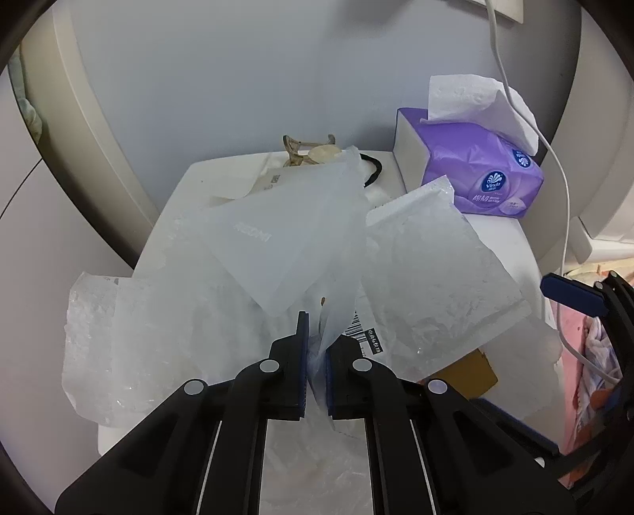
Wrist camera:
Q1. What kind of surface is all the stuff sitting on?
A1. a white tabletop

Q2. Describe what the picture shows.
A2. A black two-fingered gripper is at translucent plastic bags piled on a white surface, with a purple tissue pack behind them and a white cable hanging at the right.

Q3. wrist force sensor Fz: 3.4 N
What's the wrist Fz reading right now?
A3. 3.4 N

Q4. Depth to the small white table seen at (182, 185), please. Answer in millimetres. A rough figure will do.
A4. 245

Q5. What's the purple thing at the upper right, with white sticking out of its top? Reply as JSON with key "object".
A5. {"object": "pack of tissues"}

